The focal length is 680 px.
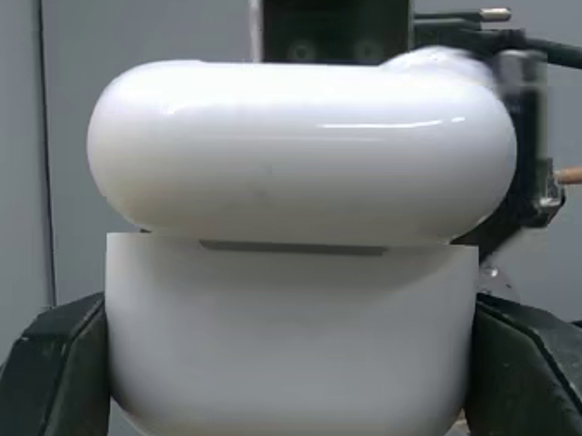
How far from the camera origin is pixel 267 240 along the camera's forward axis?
0.274ft

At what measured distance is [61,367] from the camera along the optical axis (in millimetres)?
72

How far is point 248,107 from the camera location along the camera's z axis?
76 millimetres

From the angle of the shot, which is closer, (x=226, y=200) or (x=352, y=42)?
(x=226, y=200)

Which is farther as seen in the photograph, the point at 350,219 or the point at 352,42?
the point at 352,42

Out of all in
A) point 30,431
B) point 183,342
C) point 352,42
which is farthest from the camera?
point 352,42

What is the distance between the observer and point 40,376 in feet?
0.229

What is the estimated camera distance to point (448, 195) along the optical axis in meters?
0.079

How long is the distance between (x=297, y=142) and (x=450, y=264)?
0.090ft

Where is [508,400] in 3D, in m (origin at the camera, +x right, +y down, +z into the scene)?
(0.026, 0.022, 0.082)

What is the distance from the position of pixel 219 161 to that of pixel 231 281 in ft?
0.062

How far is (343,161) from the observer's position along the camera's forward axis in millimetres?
76

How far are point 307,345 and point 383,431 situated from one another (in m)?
0.015

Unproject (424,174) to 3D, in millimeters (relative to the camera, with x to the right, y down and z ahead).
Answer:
(14, -5, 77)

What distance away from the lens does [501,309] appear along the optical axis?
3.53 inches

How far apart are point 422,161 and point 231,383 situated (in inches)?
1.44

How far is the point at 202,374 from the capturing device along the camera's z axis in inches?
3.40

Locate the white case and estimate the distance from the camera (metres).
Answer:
(286,331), 0.087 metres
